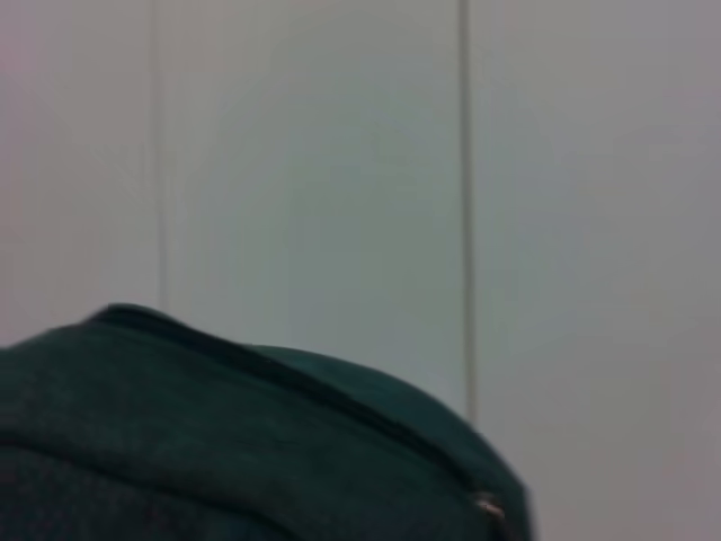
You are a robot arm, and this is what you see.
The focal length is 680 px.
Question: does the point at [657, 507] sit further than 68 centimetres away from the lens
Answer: no

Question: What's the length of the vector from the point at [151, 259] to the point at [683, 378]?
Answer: about 48.6 centimetres

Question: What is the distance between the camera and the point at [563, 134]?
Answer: about 38.8 centimetres

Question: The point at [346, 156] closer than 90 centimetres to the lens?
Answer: yes

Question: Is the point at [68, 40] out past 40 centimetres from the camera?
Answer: yes

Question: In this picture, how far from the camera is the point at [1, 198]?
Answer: about 86.4 centimetres

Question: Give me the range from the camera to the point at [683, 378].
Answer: about 35.6 centimetres

